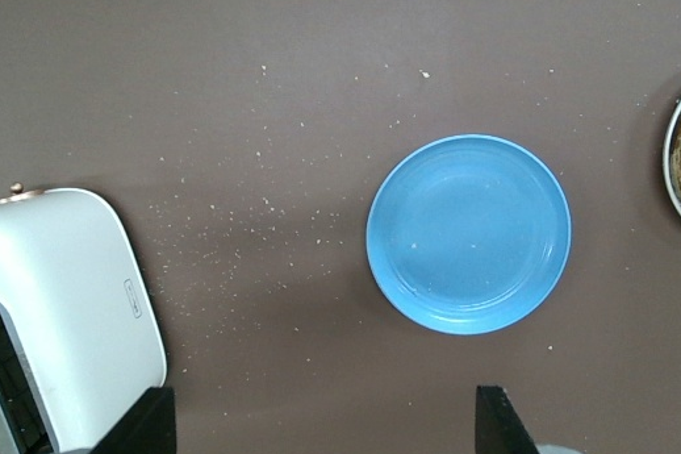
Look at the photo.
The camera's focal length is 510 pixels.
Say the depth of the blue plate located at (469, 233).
Depth: 50.8 cm.

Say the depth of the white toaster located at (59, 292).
Depth: 37.6 cm.

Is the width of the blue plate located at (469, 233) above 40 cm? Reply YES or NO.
NO.

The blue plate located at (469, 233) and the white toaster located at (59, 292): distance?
That's roughly 36.0 cm.

